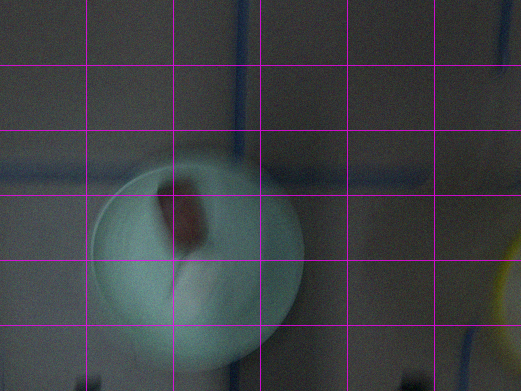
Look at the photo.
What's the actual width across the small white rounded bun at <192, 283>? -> 0.037 m
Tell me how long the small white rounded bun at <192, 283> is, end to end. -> 0.060 m
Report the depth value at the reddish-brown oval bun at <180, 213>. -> 0.432 m
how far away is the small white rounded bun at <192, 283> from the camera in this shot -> 0.433 m
